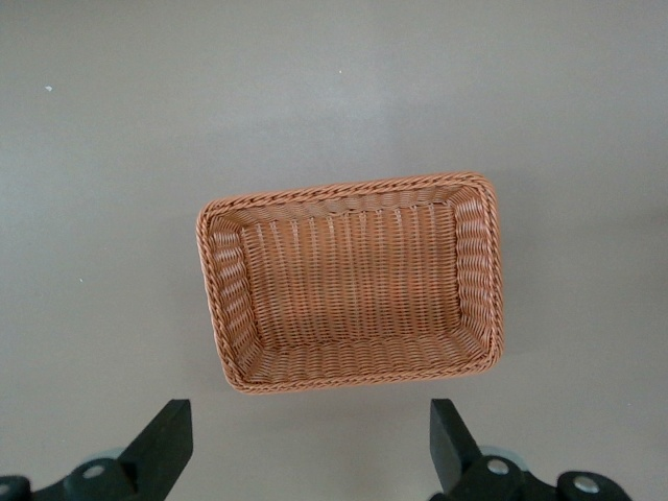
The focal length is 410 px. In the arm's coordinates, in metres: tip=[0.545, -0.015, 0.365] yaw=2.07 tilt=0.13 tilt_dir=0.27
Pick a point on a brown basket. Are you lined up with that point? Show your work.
Brown basket: pixel (356, 282)
Going straight down, the gripper lands at: (337, 242)
Offset right in the picture ≈ 0.024 m
Offset up in the picture ≈ -0.052 m
Picture right, in the arm's axes = (cos(yaw), sin(yaw)) = (cos(2.07), sin(2.07)) = (-0.479, 0.878)
Picture up, in the arm's axes = (-sin(yaw), cos(yaw)) = (-0.878, -0.479)
Move = offset right × picture right + offset up × picture up = 0.024 × (-0.479, 0.878) + (-0.052) × (-0.878, -0.479) = (0.034, 0.046) m
Goal = tip + move = (0.545, -0.015) + (0.034, 0.046) = (0.579, 0.031) m
Length of the move = √(0.034² + 0.046²) = 0.057 m
Lined up (within 0.02 m)? 0.057 ≥ 0.02, so no
